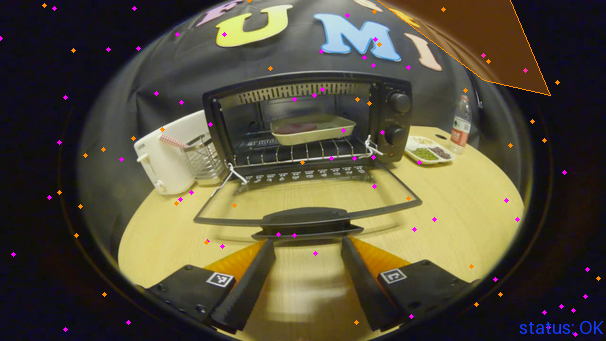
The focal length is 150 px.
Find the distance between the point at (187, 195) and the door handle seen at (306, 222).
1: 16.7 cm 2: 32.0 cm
2
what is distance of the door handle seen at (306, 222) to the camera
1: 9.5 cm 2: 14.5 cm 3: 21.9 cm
2
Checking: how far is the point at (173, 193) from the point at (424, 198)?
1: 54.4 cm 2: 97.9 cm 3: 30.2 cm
1
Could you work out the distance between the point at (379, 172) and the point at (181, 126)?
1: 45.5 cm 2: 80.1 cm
1
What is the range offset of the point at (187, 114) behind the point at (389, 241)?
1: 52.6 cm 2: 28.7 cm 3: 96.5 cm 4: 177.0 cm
2
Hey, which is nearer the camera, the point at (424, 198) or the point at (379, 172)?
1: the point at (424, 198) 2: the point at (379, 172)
1
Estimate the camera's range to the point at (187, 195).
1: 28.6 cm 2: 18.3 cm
1
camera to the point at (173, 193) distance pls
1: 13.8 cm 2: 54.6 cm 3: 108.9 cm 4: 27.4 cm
4
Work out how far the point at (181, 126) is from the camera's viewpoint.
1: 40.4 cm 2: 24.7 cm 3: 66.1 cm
2
